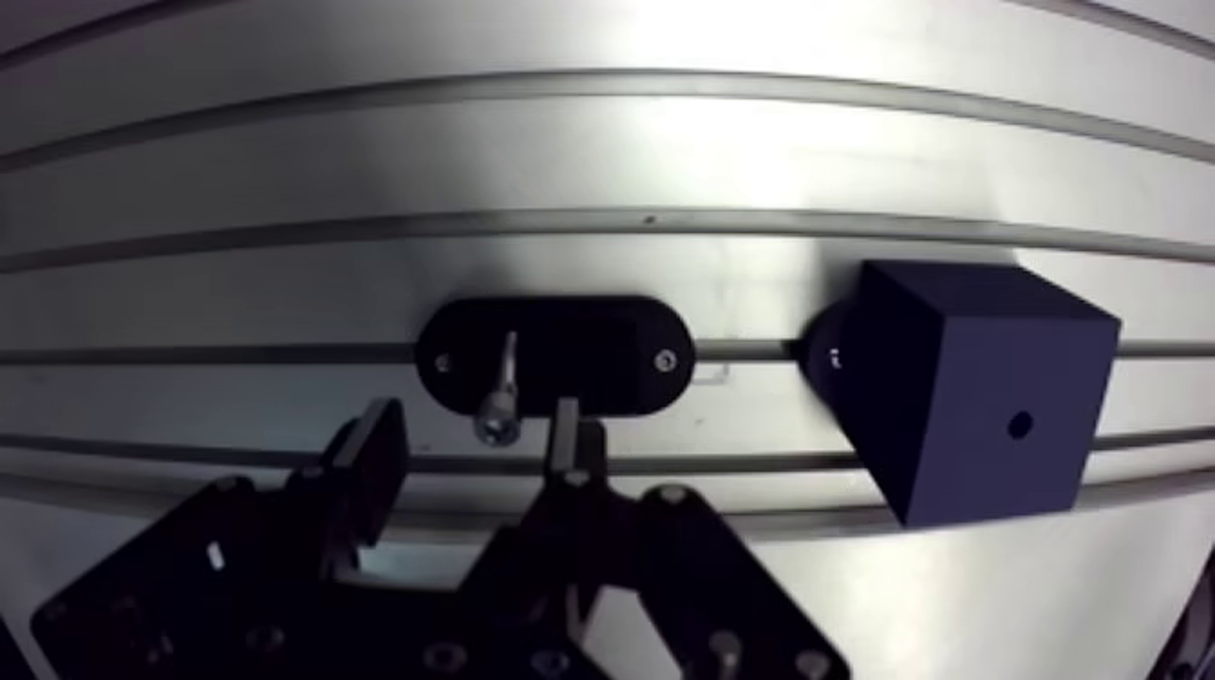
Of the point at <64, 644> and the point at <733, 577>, the point at <64, 644> is higher.
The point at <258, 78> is 0.0 cm above the tabletop.
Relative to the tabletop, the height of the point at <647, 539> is 14.1 cm.
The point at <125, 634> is 18.0 cm above the tabletop.
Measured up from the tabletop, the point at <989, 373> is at 7.0 cm.
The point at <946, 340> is 7.0 cm above the tabletop.
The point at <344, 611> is 17.3 cm above the tabletop.
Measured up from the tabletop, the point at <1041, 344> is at 6.9 cm.
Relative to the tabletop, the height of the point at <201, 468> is 0.0 cm.
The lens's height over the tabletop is 24.6 cm.
